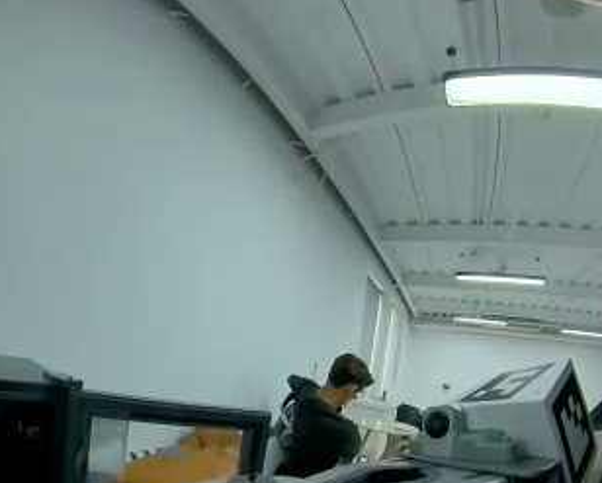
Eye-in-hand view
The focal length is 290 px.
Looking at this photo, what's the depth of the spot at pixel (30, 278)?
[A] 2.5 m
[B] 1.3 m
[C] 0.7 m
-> C
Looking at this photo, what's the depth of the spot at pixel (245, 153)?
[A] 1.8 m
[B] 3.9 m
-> A
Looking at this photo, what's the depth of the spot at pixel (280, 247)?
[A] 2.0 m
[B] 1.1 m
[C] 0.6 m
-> A
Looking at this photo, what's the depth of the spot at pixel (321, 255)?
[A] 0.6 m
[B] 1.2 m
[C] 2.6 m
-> C
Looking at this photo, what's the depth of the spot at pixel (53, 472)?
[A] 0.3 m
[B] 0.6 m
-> A
